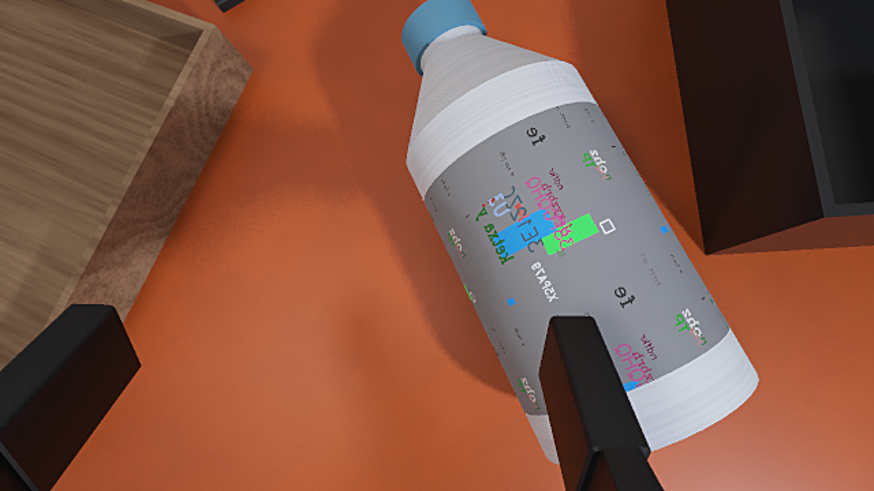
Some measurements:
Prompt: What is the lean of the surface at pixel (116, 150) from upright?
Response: 90°

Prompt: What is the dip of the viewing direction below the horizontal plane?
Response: 78°

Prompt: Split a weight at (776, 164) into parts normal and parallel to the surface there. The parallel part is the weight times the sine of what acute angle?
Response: 90°

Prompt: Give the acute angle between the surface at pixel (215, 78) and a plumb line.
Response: 0°

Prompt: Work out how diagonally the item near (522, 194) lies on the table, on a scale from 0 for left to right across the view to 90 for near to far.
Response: 65°

